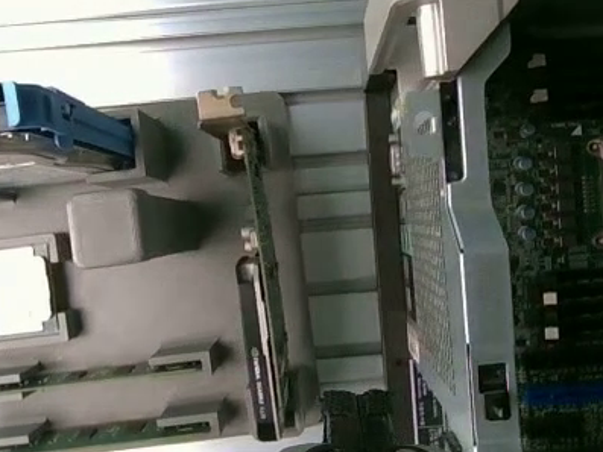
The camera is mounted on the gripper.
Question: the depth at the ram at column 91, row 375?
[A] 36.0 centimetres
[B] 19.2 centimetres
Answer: A

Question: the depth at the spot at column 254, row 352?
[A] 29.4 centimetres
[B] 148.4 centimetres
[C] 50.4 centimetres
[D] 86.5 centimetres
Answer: A

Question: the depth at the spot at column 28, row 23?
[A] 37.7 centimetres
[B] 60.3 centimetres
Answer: A

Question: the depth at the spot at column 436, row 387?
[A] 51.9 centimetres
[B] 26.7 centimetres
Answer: B

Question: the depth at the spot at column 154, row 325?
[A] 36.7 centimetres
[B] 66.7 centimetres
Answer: A

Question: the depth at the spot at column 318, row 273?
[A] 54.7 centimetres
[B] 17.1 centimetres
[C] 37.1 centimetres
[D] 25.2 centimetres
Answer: C

